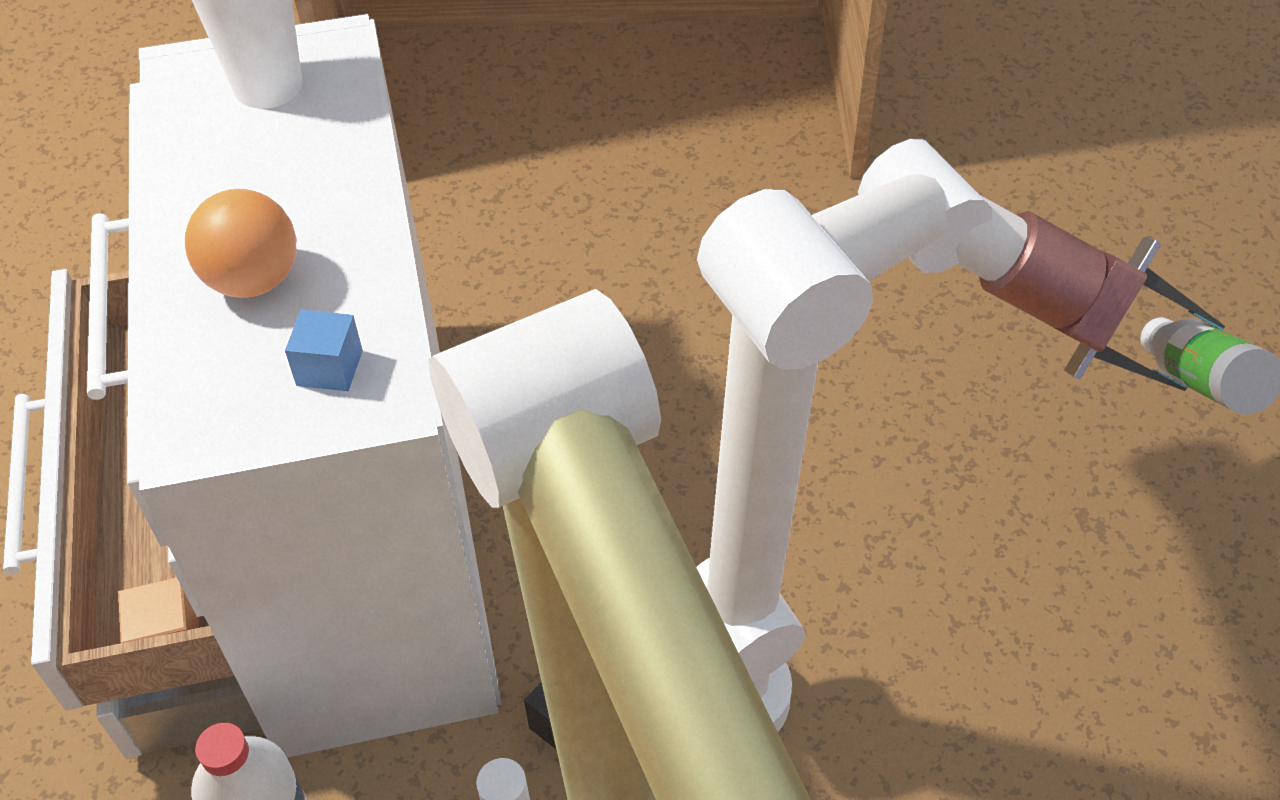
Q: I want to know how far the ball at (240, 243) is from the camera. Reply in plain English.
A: In camera coordinates, the ball at (240, 243) has a depth of 0.846 m.
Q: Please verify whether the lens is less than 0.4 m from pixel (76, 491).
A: No.
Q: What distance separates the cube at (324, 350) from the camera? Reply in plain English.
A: The photo places the cube at (324, 350) at a depth of 0.823 m.
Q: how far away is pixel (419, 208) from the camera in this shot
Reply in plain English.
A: From the lens, pixel (419, 208) is about 1.452 m away.
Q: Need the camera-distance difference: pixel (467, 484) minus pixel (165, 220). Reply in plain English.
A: Depth-wise, pixel (467, 484) exceeds pixel (165, 220) by 0.295 m.
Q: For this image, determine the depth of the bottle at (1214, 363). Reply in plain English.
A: Measured from the camera, the bottle at (1214, 363) is 1.012 m away.
